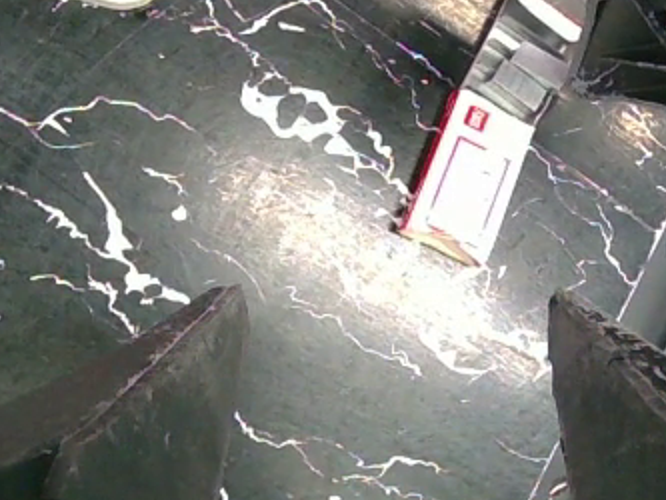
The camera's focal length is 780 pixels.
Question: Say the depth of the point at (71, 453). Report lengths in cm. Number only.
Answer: 8

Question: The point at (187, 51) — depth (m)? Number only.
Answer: 0.32

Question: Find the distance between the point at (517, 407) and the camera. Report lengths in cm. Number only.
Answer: 35

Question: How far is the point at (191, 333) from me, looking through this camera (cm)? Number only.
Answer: 12

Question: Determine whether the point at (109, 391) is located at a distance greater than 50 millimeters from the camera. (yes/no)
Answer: Yes.

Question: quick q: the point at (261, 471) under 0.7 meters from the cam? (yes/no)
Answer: Yes.

